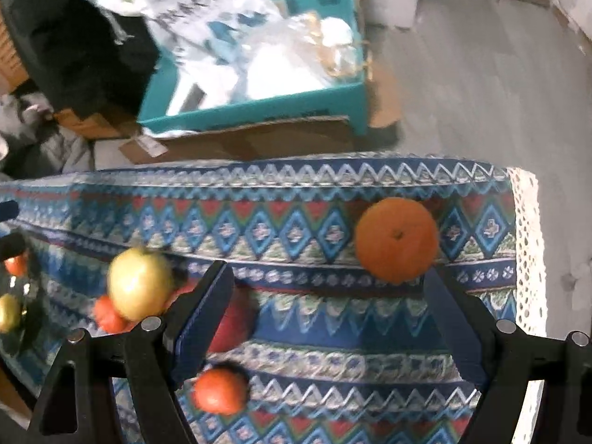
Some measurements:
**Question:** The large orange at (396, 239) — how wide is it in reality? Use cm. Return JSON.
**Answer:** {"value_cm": 6.6}

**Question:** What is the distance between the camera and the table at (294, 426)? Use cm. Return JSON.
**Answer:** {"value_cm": 19.7}

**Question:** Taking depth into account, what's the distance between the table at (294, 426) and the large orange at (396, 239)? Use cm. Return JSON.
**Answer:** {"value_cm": 19.8}

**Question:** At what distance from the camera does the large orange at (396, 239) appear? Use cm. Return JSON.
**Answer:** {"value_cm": 19.9}

